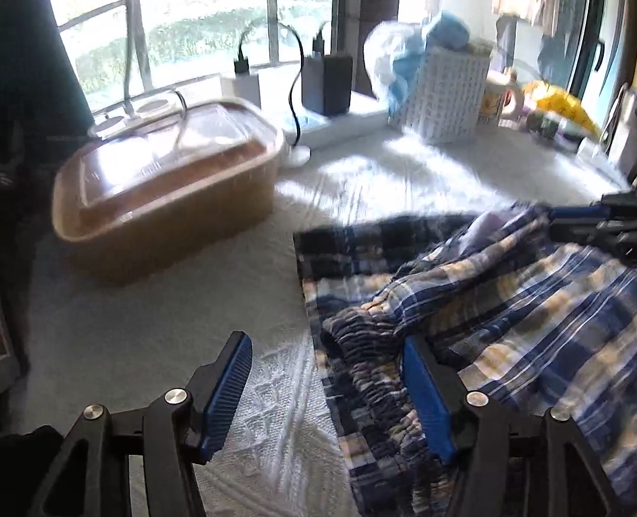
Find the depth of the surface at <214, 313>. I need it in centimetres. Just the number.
16.1
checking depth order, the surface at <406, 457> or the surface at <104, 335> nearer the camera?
surface at <406, 457>
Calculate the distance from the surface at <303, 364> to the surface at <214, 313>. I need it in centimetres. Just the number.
5.9
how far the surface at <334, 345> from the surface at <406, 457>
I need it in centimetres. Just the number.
6.3
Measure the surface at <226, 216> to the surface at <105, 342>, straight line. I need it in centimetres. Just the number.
11.2
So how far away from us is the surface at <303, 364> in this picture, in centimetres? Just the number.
14.3
